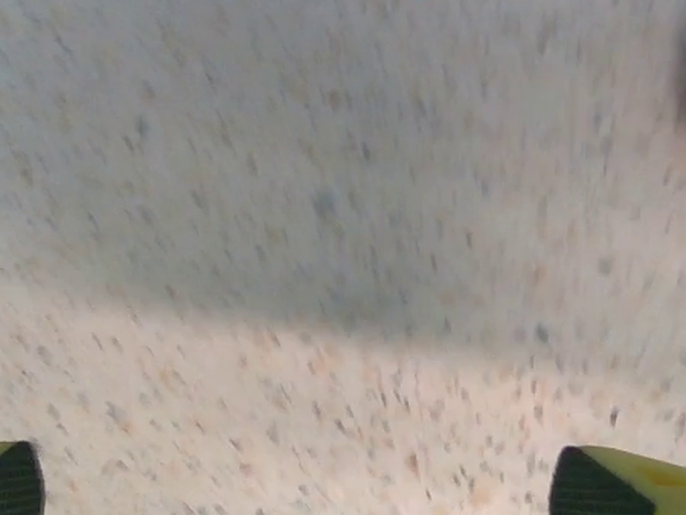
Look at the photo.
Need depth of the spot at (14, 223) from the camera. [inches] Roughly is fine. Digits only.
7
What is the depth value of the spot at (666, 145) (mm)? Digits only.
179
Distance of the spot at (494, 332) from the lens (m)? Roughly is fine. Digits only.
0.17
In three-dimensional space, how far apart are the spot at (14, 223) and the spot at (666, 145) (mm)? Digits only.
200
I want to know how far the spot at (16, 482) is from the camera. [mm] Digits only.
83
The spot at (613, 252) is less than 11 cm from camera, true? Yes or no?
No
